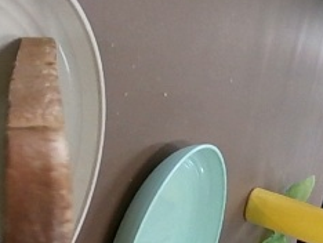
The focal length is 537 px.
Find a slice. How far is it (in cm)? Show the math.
Location: (38, 173)
Endpoints: (3, 227), (72, 227)
Size in the image = 72 - 3 = 69 px
Physical size ~ 1.9 cm
Distance from the camera = focal length * physical size / size in the image = 537 * 1.9 / 69 = 14.8 cm
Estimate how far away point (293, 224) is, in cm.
68.4
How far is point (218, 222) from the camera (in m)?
0.54
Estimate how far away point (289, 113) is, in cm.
80.8
